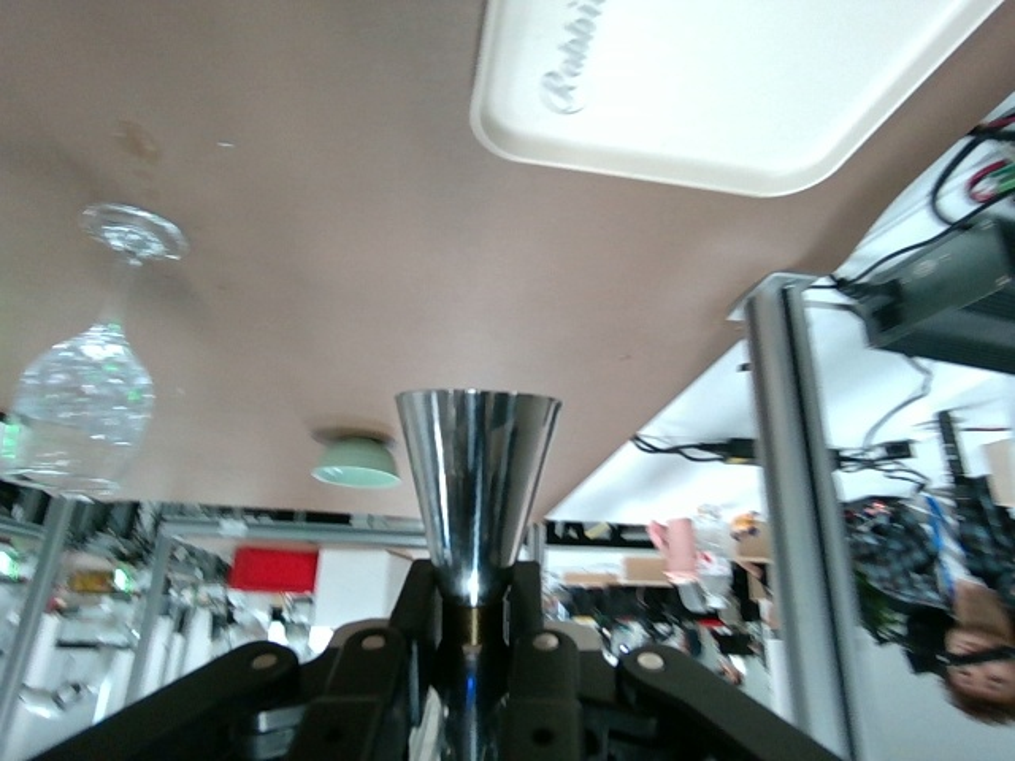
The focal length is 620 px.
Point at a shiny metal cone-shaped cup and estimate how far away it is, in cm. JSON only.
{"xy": [478, 444], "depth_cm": 12.9}
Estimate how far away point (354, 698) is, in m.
0.096
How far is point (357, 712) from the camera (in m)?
0.090
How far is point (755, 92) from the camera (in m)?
0.331
